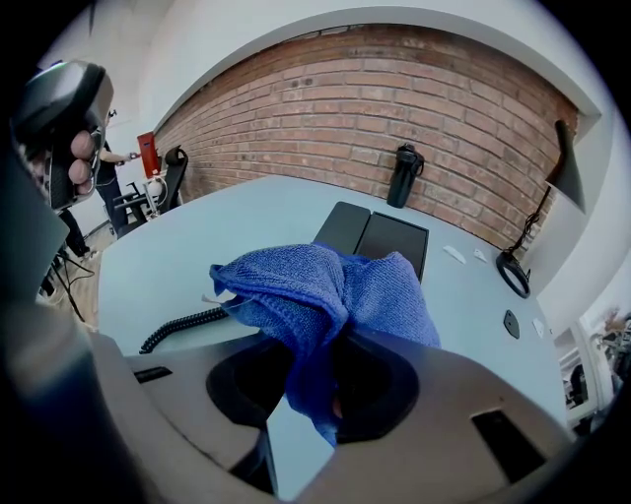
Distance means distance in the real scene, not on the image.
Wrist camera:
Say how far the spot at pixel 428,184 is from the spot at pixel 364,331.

~0.58 m

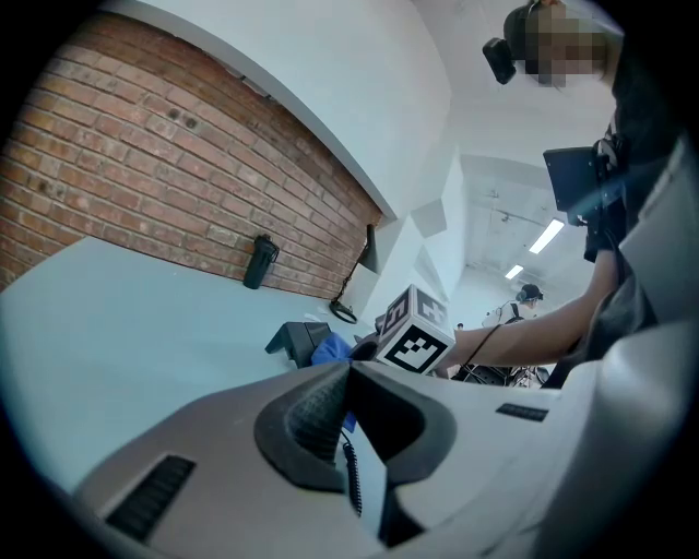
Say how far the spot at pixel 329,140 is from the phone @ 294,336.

~0.69 m

